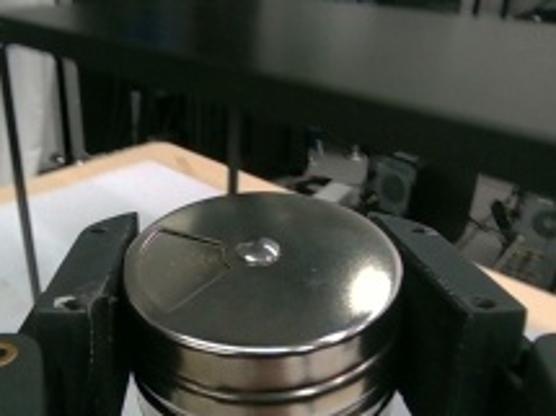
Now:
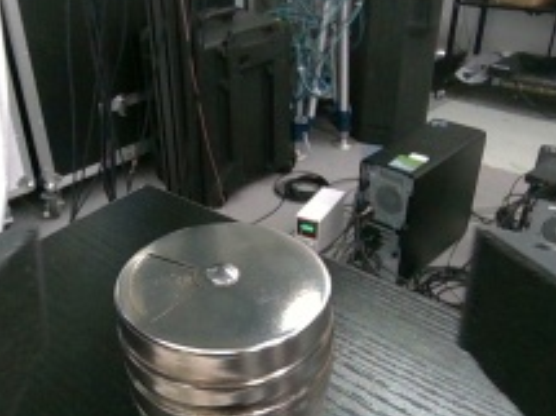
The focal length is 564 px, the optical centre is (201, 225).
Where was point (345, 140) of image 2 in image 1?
[355, 153]
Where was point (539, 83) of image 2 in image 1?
hidden
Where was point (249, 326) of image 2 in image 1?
on the gripper
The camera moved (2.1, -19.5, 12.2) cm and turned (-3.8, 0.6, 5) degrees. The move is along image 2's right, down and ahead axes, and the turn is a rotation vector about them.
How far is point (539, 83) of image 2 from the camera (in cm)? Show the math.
Match in image 1: hidden, so can't triangulate
Depth by eye ≈ 248.6 cm
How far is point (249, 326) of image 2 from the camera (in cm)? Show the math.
Match in image 1: it moves with the camera, so can't triangulate
Depth by eye ≈ 9.6 cm
